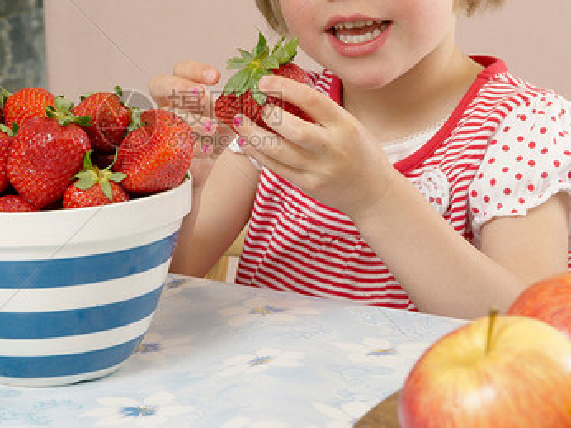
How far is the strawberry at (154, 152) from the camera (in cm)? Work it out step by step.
Edge pixels: (150, 109), (150, 195)
Actual size ≈ 5.8 cm
Size in the image = 195 - 109 = 86 px
Focal length ≈ 1120 px
Depth = focal length · actual size / size in the image = 1120 · 5.8 / 86 = 75.5 cm
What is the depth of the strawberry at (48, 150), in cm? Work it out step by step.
Edge pixels: (68, 110), (24, 200)
Actual size ≈ 6.6 cm
Size in the image = √((68 - 24)² + (200 - 110)²) = 100 px
Depth = focal length · actual size / size in the image = 1120 · 6.6 / 100 = 73.9 cm
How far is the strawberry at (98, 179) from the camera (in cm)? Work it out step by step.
Edge pixels: (62, 197), (129, 197)
Actual size ≈ 4.4 cm
Size in the image = 129 - 62 = 67 px
Depth = focal length · actual size / size in the image = 1120 · 4.4 / 67 = 73.6 cm
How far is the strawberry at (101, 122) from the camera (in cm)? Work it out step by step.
Edge pixels: (83, 96), (113, 153)
Actual size ≈ 4.5 cm
Size in the image = √((113 - 83)² + (153 - 96)²) = 64 px
Depth = focal length · actual size / size in the image = 1120 · 4.5 / 64 = 78.8 cm
